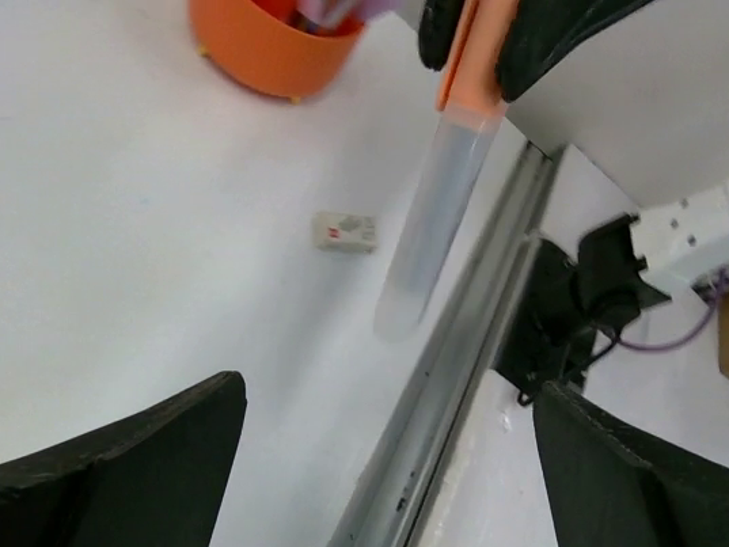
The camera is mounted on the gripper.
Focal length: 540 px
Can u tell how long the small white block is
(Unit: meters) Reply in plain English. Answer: Judging from the image, the small white block is about 0.056 m long.
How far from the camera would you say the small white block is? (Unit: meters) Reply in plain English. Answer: The small white block appears at a camera distance of 0.472 m.
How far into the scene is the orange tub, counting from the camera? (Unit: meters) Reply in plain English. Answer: The camera is separated from the orange tub by 0.421 m.
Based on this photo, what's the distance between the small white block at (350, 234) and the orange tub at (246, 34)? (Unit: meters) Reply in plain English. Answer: distance from the small white block at (350, 234) to the orange tub at (246, 34) is roughly 0.177 m
